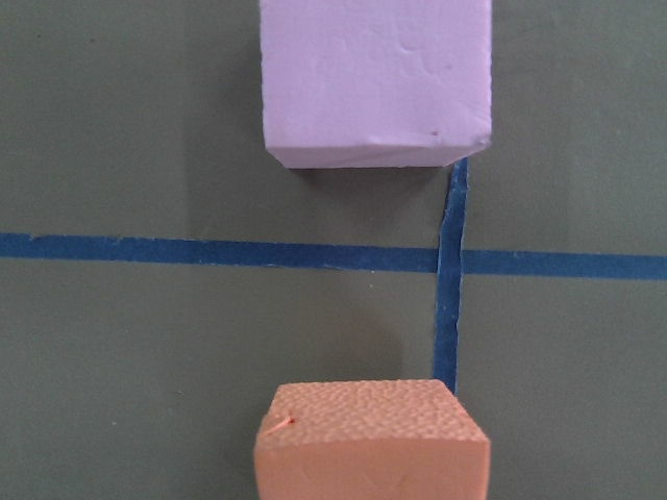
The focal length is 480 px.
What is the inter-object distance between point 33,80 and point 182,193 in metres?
0.072

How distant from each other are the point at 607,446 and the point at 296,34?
7.66 inches

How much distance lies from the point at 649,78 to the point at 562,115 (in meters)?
0.037

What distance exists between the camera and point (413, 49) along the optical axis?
5.07 inches

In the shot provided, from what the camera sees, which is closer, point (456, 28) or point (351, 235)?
point (456, 28)

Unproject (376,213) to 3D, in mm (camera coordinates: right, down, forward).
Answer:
(17, -16, 190)

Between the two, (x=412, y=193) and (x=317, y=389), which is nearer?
(x=317, y=389)

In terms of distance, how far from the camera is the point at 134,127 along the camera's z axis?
0.188 metres

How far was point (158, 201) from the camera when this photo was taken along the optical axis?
0.190 m

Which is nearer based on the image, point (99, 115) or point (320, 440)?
point (320, 440)

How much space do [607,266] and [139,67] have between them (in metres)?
0.199

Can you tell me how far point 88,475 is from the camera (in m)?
0.197

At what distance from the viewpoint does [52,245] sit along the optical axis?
0.626 feet

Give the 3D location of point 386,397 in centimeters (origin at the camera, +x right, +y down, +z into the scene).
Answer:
(1.5, 4.3, 14.3)

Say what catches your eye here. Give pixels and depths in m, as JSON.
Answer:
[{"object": "pink block", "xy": [375, 77], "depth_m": 0.129}, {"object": "orange block", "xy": [370, 443], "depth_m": 0.118}]

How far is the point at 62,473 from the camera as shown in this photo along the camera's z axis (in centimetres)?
19.7

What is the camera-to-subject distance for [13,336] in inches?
7.60

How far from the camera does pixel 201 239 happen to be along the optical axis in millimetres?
191
